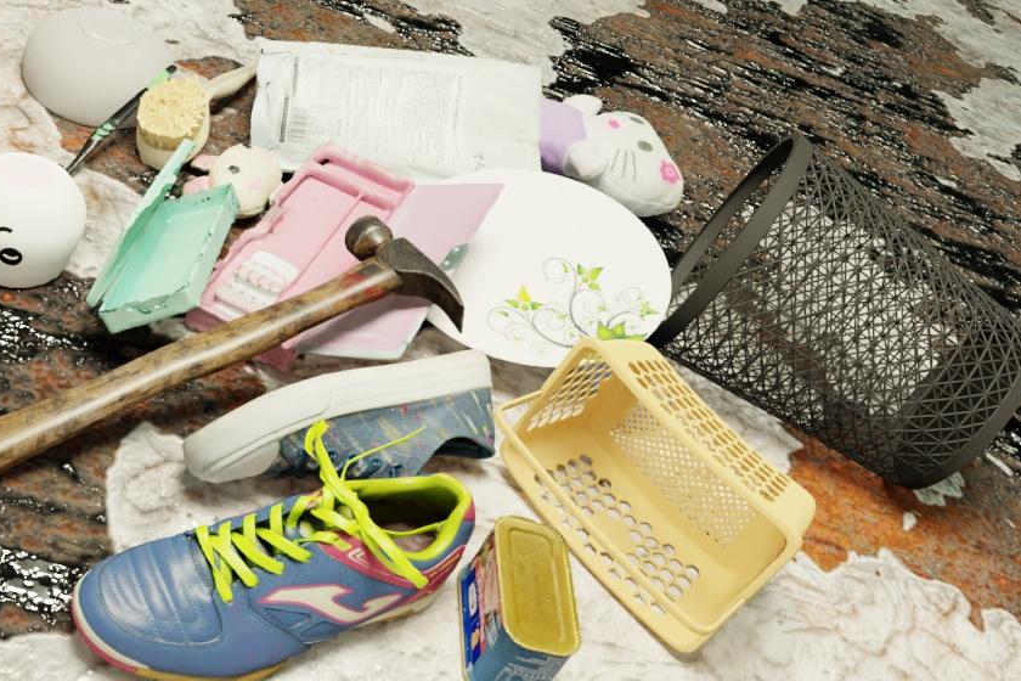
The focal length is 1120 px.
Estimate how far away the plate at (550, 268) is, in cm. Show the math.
Opposite edges: (428, 314), (666, 314)
Real span across the view ≈ 19.8 cm
Apparent span = 666 - 428 = 238 px
Distance = focal length * real span / apparent span = 1120 * 19.8 / 238 = 93.2 cm
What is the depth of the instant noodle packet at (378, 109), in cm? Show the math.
Opposite edges: (253, 104), (540, 122)
Real span across the view ≈ 26.4 cm
Apparent span = sqrt((540 - 253)^2 + (122 - 104)^2) = 288 px
Distance = focal length * real span / apparent span = 1120 * 26.4 / 288 = 102.7 cm
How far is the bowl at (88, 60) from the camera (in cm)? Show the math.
Opposite edges: (38, 102), (134, 18)
Real span across the view ≈ 11.3 cm
Apparent span = sqrt((134 - 38)^2 + (102 - 18)^2) = 128 px
Distance = focal length * real span / apparent span = 1120 * 11.3 / 128 = 98.9 cm
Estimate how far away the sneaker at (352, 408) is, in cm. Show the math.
Opposite edges: (184, 456), (491, 404)
Real span across the view ≈ 20.4 cm
Apparent span = sqrt((491 - 184)^2 + (456 - 404)^2) = 311 px
Distance = focal length * real span / apparent span = 1120 * 20.4 / 311 = 73.5 cm
